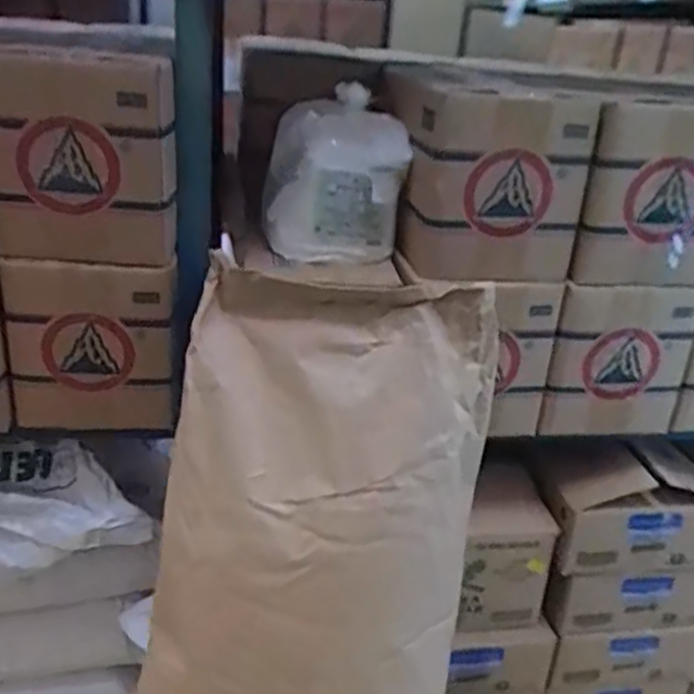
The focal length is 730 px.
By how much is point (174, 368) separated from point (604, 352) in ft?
2.158

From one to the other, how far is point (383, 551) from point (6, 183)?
2.271 feet

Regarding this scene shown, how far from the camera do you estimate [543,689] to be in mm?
1330

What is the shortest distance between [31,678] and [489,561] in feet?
2.923

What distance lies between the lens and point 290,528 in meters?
0.905

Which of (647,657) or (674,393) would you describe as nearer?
(674,393)

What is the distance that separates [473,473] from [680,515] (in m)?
0.428

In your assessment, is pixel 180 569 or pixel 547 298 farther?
pixel 547 298

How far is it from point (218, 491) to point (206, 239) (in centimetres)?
40.8

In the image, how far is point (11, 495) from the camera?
3.854 feet

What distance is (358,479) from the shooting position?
2.993ft

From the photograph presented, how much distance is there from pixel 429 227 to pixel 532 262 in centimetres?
16.0

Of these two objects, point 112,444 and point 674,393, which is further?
point 112,444

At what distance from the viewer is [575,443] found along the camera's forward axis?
1.179 meters

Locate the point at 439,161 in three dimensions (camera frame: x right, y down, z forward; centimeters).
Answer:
(12.4, -24.8, 97.4)

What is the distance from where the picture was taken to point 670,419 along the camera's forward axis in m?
1.193

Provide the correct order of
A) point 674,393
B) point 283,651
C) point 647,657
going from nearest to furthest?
point 283,651 → point 674,393 → point 647,657

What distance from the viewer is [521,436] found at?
1160 mm

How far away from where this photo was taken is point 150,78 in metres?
0.873

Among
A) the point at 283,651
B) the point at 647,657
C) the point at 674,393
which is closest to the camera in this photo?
the point at 283,651

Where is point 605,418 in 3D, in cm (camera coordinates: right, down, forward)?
(41.5, 11.5, 116.7)

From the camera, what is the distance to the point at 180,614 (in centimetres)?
92.8

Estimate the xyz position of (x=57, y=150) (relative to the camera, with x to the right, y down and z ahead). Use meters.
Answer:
(-0.362, -0.246, 0.911)
